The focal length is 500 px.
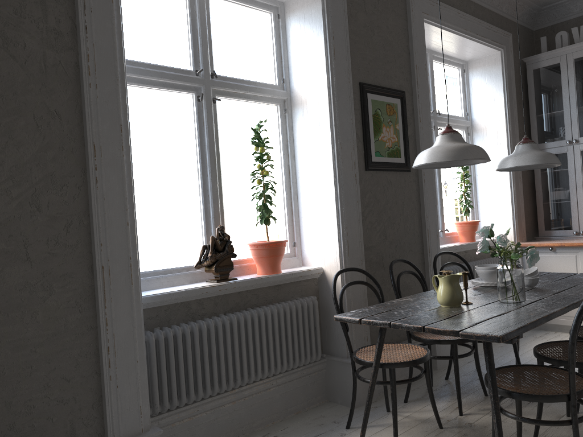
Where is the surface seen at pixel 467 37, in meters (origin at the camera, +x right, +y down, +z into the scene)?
(1.39, -1.64, 4.56)

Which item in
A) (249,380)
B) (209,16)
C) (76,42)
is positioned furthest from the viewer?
(209,16)

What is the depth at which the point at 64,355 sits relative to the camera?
6.93ft

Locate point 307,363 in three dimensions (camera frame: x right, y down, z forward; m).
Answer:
(-0.04, 0.92, 3.21)

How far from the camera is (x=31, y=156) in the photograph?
206cm

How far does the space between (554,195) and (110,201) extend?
4437 mm

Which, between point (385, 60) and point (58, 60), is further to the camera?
point (385, 60)

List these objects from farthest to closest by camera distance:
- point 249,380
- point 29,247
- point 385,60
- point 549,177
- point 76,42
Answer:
1. point 549,177
2. point 385,60
3. point 249,380
4. point 76,42
5. point 29,247

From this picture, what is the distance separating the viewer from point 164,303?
2637 mm

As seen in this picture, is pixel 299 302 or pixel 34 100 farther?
pixel 299 302

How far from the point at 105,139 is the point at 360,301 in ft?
6.22

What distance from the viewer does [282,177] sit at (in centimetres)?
354

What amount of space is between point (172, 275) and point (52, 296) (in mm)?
823

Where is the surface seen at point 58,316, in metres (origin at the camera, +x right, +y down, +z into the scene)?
(-1.06, 0.41, 2.11)

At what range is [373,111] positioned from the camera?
3584mm

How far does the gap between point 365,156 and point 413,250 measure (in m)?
0.85

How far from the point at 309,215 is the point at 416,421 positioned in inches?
57.5

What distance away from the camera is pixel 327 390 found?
340 centimetres

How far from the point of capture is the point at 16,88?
2037mm

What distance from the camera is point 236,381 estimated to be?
9.30 ft

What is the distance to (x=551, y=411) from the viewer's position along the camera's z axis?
9.73 feet

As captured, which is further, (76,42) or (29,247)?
(76,42)

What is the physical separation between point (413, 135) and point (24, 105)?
2.70 m
